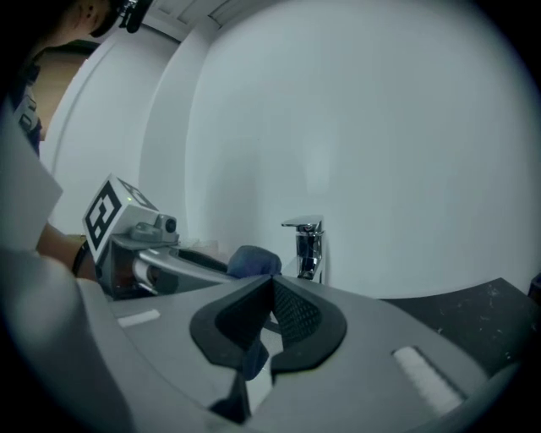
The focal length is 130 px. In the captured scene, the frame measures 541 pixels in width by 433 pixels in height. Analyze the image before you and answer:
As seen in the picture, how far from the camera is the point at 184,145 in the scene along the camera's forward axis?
486mm

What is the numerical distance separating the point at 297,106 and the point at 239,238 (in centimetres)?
38.0

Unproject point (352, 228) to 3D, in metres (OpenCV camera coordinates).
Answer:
(0.155, 0.028, 0.223)

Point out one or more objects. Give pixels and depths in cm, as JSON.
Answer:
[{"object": "single chrome faucet", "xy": [308, 245], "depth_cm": 18.3}]

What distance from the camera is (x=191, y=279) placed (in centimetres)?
8.6

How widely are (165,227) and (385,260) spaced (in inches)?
14.10

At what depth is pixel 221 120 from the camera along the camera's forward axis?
0.377 metres

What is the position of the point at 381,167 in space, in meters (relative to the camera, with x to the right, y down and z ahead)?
(0.204, -0.088, 0.186)

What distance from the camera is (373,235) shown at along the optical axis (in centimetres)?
20.2

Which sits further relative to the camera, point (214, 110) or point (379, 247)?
point (214, 110)

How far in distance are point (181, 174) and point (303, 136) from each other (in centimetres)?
52.5

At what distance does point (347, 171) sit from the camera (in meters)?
0.219

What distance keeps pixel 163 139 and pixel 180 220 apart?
36.3cm

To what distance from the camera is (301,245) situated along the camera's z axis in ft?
0.616

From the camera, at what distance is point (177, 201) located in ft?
1.545

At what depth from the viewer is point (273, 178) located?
297 millimetres

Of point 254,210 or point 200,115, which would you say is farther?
point 200,115

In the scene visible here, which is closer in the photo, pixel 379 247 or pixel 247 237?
pixel 379 247
